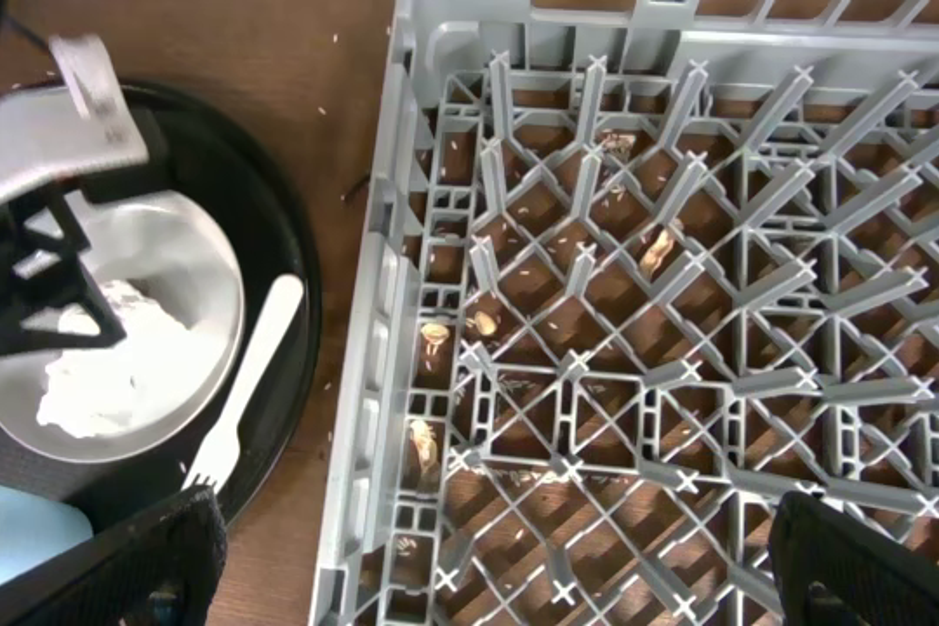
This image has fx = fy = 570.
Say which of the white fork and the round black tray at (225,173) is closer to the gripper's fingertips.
The white fork.

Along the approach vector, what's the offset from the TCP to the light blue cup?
13.6cm.

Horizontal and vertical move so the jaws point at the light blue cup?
Left: 24.4cm / down: 14.4cm.

